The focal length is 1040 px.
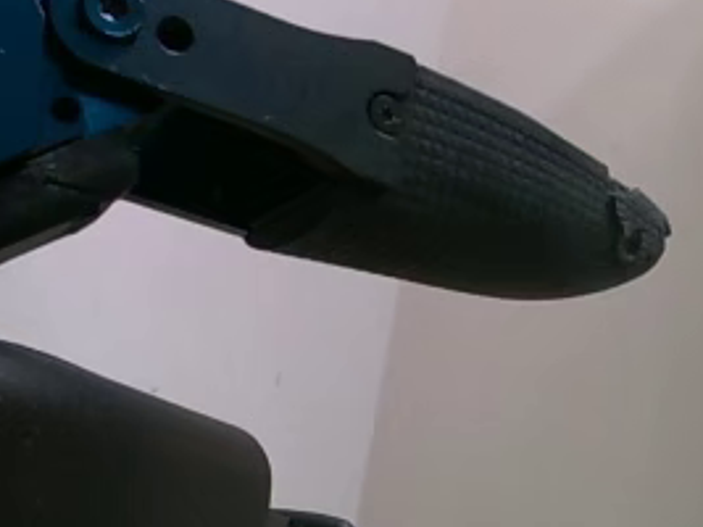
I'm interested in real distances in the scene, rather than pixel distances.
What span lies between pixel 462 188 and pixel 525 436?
64.6cm

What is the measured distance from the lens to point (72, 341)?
338mm

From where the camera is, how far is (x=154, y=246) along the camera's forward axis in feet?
1.270

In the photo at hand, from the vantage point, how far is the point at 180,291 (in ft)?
1.346

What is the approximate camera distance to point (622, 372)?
0.746 metres

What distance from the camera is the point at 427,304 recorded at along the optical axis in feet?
2.435

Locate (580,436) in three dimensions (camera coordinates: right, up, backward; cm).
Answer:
(14.9, -11.3, -73.2)

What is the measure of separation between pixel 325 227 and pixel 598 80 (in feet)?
2.468

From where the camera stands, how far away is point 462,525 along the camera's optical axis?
27.95 inches

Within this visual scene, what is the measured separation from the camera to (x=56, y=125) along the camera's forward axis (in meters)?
0.085

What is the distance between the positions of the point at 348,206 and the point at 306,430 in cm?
46.6

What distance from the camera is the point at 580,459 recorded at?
728mm

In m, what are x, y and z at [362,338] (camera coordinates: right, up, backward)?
(0.004, -0.044, -0.633)

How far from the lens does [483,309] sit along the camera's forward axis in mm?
747

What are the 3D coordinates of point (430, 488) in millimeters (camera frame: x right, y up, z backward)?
(49, -147, -713)
